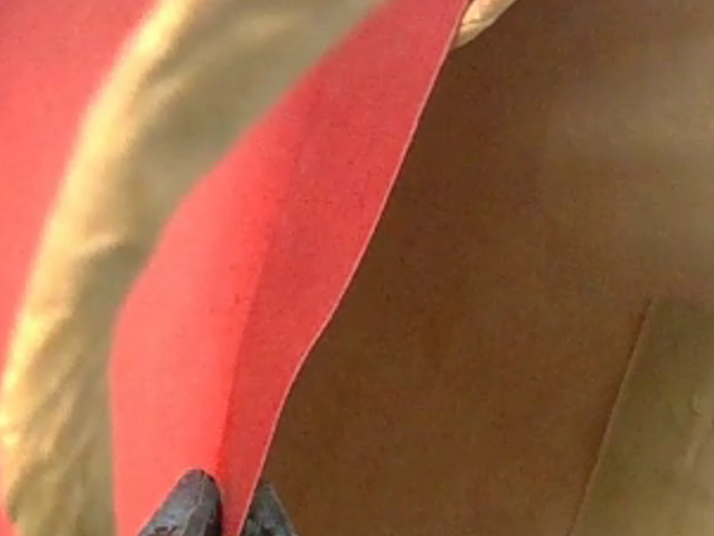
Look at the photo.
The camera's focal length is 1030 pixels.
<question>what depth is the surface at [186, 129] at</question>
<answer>In this image, the depth of the surface at [186, 129] is roughly 0.065 m.</answer>
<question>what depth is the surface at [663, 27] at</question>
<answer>In this image, the depth of the surface at [663, 27] is roughly 0.244 m.</answer>
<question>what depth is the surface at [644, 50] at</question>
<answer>In this image, the depth of the surface at [644, 50] is roughly 0.247 m.</answer>
